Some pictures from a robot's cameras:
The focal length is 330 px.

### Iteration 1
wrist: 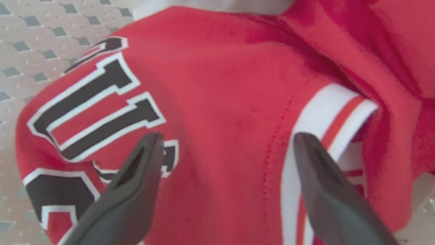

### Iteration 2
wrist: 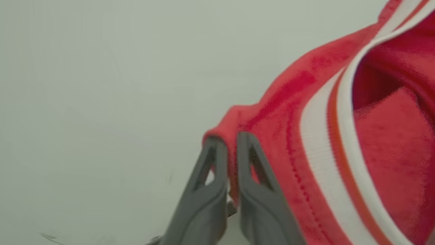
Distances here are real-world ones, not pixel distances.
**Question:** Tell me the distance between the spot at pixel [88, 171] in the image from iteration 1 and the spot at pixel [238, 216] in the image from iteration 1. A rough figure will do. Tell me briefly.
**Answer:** Best guess: 9cm.

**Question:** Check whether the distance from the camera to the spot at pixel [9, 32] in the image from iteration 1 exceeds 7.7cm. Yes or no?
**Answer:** Yes.


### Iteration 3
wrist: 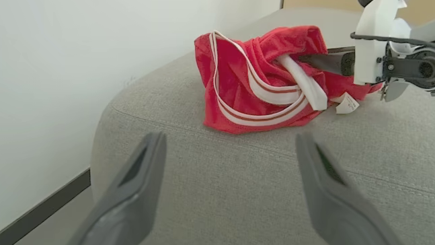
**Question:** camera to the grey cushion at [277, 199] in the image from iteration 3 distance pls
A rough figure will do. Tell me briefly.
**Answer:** Depth: 38cm.


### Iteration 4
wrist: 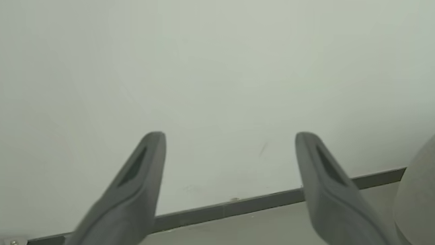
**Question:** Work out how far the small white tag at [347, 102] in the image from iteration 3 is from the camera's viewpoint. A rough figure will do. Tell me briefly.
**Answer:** I'd say 40cm.

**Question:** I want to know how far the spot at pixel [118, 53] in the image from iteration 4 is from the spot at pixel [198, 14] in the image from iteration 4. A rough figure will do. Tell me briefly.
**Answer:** Straight line: 17cm.

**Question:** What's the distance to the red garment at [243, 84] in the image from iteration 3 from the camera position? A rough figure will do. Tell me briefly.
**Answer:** 38cm from the camera.

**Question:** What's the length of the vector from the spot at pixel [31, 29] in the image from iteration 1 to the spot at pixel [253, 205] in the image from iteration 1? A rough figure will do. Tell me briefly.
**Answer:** It's about 14cm.

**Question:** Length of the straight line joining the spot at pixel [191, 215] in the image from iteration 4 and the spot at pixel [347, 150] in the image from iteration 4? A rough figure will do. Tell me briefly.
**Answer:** Around 46cm, point to point.

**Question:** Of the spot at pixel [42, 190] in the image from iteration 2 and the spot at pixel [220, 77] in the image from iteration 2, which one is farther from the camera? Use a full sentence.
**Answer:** The spot at pixel [220, 77] in the image from iteration 2 lies farther out.

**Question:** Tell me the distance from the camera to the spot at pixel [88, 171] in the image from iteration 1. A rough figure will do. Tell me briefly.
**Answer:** 18cm, roughly.

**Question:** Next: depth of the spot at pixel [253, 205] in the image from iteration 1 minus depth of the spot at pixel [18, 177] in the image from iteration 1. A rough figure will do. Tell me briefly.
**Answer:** Something like -7cm.

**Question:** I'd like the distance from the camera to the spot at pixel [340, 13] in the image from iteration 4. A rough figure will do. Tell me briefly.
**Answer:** Looks like 70cm.

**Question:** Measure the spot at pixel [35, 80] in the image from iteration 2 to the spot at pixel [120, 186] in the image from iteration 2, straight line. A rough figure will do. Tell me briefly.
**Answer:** Looks like 28cm.

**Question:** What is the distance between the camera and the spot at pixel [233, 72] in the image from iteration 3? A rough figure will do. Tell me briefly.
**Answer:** I'd say 38cm.

